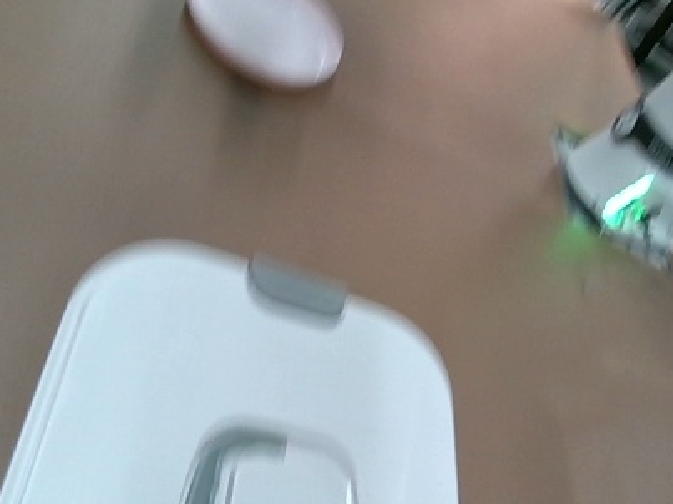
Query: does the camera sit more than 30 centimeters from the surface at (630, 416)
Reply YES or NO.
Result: YES
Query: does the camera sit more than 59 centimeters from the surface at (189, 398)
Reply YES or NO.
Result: NO
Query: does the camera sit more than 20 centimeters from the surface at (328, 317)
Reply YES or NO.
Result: YES
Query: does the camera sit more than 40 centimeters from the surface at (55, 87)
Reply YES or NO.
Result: YES
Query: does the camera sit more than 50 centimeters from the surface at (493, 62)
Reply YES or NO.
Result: YES
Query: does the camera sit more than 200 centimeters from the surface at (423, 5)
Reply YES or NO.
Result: NO
